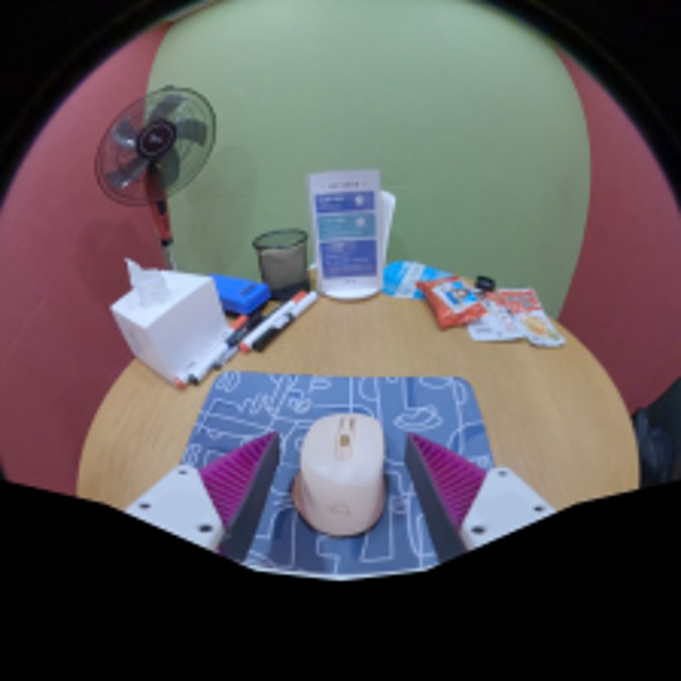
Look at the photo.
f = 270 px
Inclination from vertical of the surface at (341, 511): 43°
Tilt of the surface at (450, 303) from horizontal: 11°
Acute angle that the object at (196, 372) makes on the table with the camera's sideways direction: 58°
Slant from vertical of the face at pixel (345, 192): 7°
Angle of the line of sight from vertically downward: 49°
